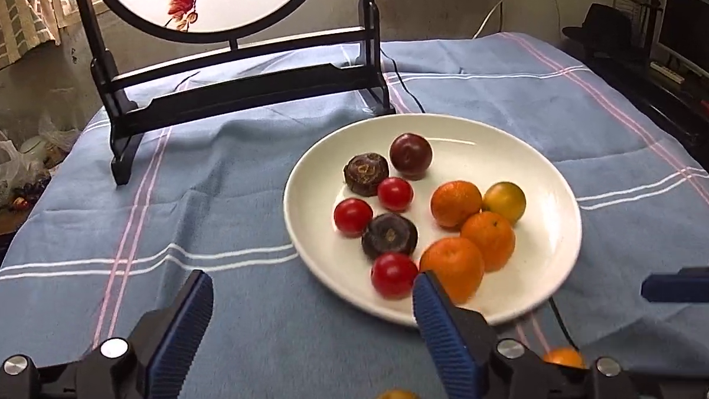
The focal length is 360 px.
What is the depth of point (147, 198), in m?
0.366
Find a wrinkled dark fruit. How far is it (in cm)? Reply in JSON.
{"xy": [391, 233], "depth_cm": 26.3}
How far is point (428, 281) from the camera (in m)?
0.108
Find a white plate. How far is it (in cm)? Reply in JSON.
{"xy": [476, 152], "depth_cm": 35.4}
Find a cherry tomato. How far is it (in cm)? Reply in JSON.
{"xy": [394, 190], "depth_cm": 30.0}
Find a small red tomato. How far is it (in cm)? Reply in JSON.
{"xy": [394, 272], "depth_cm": 23.1}
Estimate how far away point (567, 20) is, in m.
1.038
